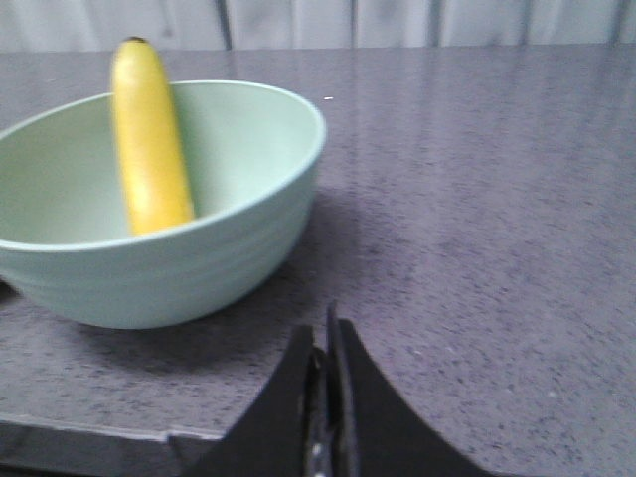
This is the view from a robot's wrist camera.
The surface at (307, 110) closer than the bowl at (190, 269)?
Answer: no
